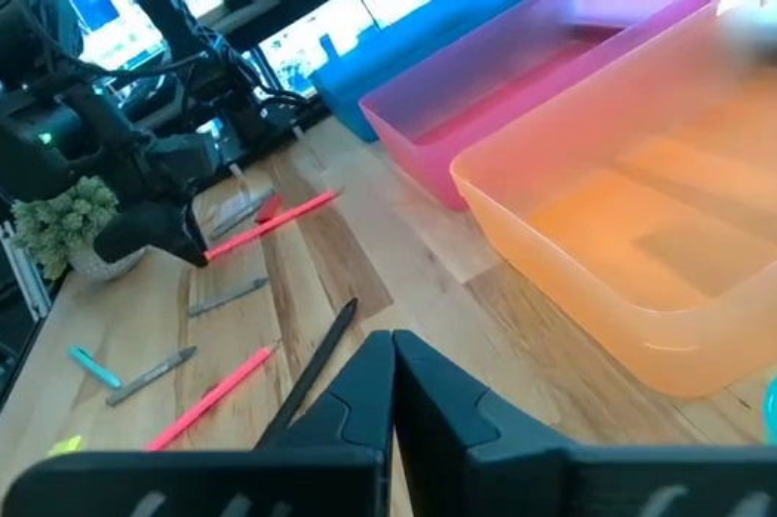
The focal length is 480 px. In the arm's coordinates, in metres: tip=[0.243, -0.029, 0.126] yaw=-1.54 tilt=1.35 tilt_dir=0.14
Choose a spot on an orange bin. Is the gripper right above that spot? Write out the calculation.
Orange bin: pixel (639, 190)
Going straight down, the gripper lands: below the image
Error right in the image ≈ 0.134 m
Error up in the image ≈ 0.209 m
Image right, in the arm's axes = (cos(yaw), sin(yaw)) = (cos(-1.54), sin(-1.54)) = (0.031, -1.000)
Image up, in the arm's axes = (-sin(yaw), cos(yaw)) = (1.000, 0.031)
Move = error right × image right + error up × image up = 0.134 × (0.031, -1.000) + 0.209 × (1.000, 0.031) = (0.213, -0.128) m
New position = tip + move = (0.243, -0.029) + (0.213, -0.128) = (0.456, -0.157) m
Distance to move = √(0.213² + (-0.128)²) = 0.249 m
Lined up (within 0.02 m)? 0.249 ≥ 0.02, so no
